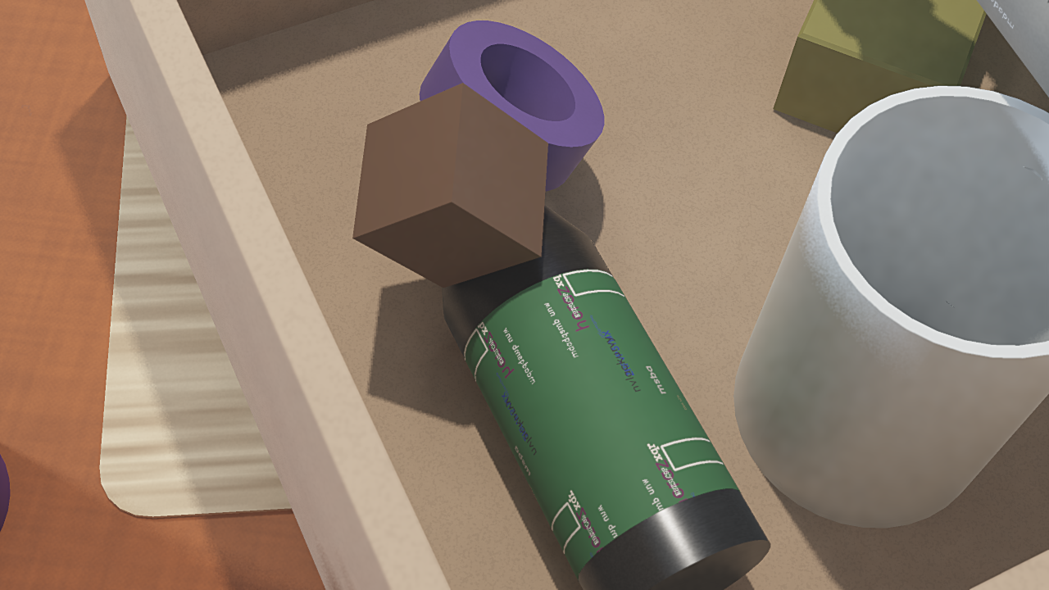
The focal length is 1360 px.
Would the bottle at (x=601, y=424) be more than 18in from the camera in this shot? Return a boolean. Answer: False
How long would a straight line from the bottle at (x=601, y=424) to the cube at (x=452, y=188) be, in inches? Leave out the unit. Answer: 2.8
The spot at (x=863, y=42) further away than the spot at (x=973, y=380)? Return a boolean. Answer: True
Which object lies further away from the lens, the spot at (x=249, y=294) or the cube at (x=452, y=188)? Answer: cube at (x=452, y=188)
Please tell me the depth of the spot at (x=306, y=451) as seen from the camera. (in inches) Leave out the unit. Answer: 10.0
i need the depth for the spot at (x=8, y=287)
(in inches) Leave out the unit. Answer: 16.3
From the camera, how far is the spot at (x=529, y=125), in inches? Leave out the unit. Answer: 15.0
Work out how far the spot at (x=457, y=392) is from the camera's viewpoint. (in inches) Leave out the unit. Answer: 15.7
